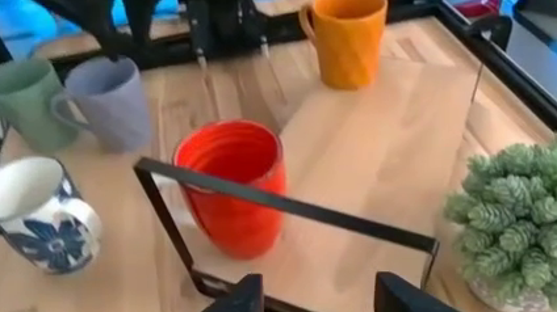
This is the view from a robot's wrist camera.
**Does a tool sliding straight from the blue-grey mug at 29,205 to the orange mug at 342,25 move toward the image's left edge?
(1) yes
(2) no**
(2) no

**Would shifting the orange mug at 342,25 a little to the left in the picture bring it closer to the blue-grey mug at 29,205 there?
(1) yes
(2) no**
(1) yes

